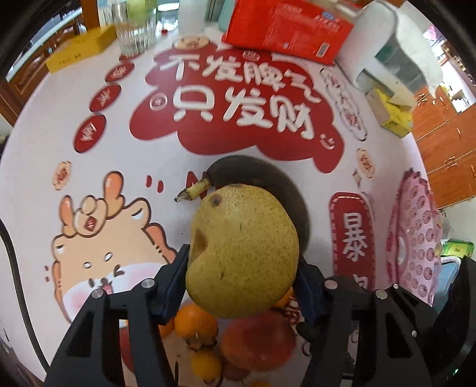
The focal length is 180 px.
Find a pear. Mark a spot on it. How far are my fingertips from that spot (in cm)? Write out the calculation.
Where the fingertips would meet: at (236, 249), depth ≈ 13.1 cm
Pear: at (243, 254), depth ≈ 7.2 cm
Forward = object depth - fingertip depth = 7.2 - 13.1 = -5.9 cm
Right of the fingertips ≈ 0.3 cm
Down from the fingertips ≈ -1.3 cm
Total distance = √(forward² + right² + down²) = √((-5.9)² + 0.3² + (-1.3)²) = 6.0 cm
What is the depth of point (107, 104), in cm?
18.9
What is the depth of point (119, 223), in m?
0.161
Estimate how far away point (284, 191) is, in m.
0.177
